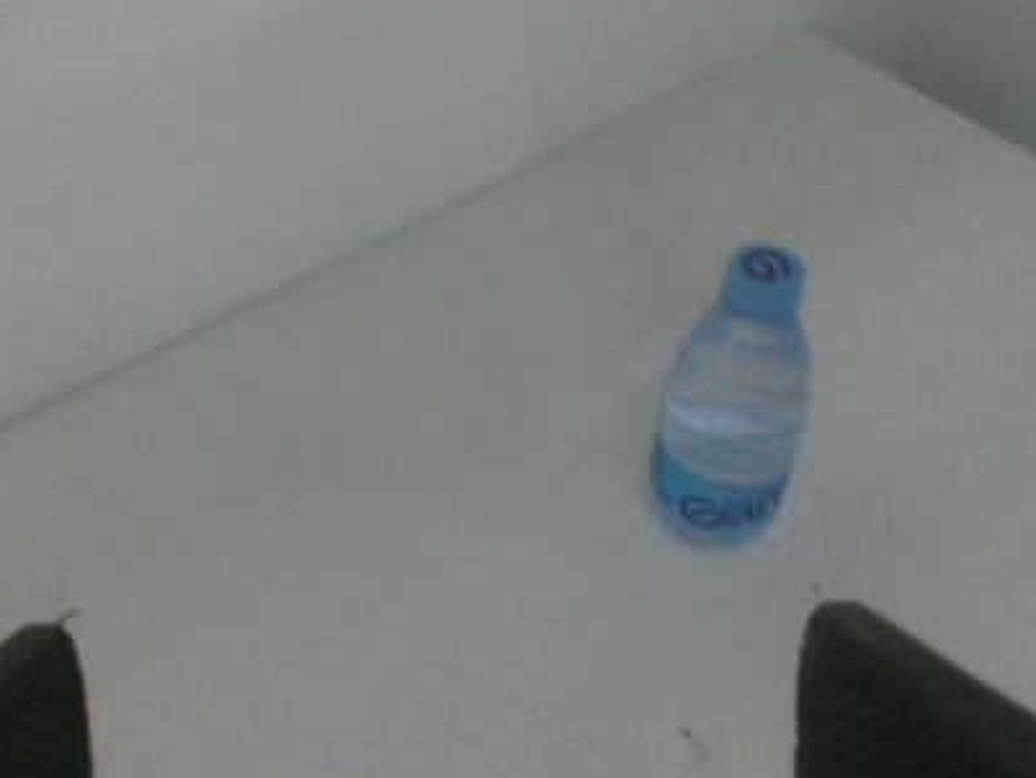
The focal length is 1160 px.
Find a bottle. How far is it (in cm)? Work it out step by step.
Pixel: (738, 385)
Edge pixels: (669, 382), (805, 410)
Apparent size = √((805 - 669)² + (410 - 382)²) = 139 px
Physical size ≈ 5.9 cm
Depth = focal length × physical size / apparent size = 1160 × 5.9 / 139 = 49.2 cm
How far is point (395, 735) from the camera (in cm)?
52.2
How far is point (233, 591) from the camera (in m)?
0.578
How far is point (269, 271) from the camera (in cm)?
71.0
